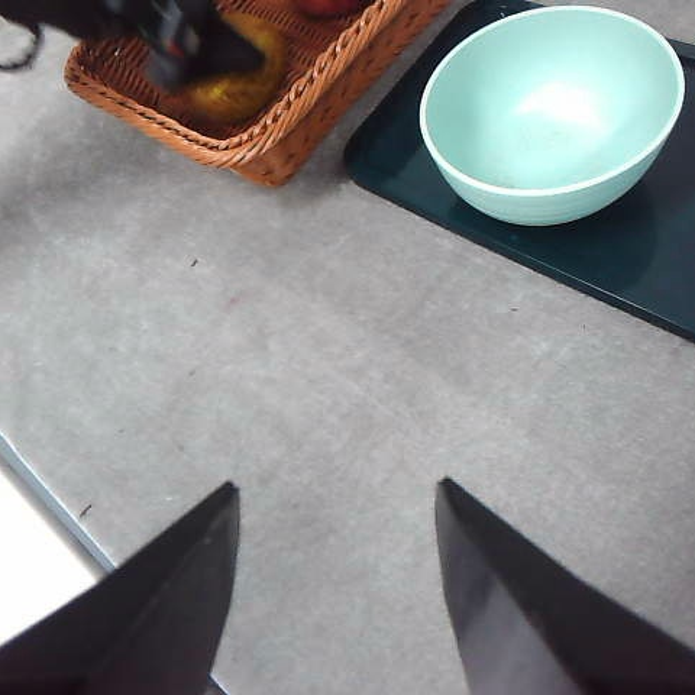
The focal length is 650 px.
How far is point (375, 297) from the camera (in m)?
0.358
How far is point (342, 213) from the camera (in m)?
0.392
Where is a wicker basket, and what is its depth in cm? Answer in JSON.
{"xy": [338, 57], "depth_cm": 36.3}
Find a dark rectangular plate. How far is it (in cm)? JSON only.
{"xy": [685, 252], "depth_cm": 31.7}
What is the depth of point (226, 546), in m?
0.110
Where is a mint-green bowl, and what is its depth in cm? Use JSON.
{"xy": [552, 107], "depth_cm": 36.7}
